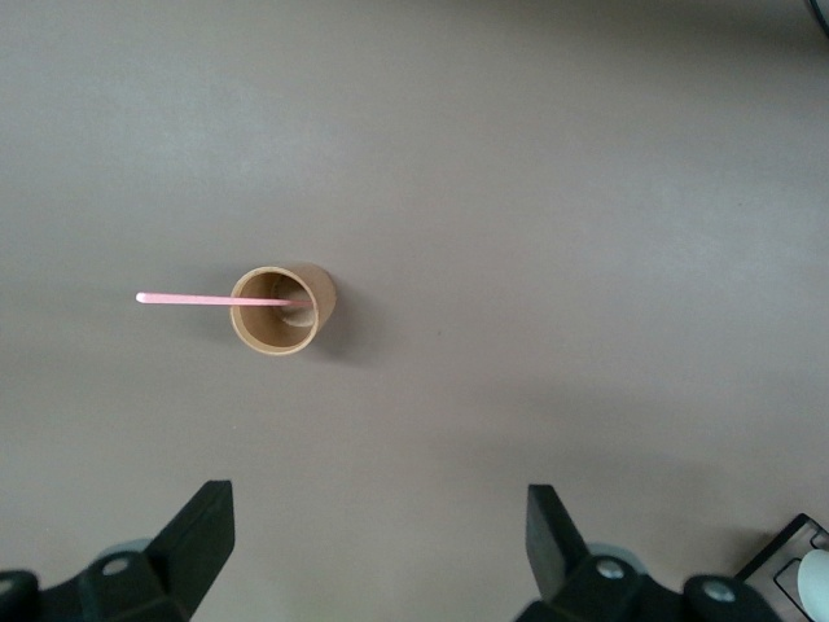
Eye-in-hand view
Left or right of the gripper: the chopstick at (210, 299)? Measured against the claw, the chopstick at (210, 299) lies left.
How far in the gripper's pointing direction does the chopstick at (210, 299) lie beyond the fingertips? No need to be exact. In the pointing direction, the distance still to close between the jaws and the chopstick at (210, 299) is 10 inches.
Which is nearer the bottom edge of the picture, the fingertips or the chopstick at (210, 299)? The fingertips are closer to the bottom edge than the chopstick at (210, 299).
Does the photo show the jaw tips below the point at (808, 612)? No.
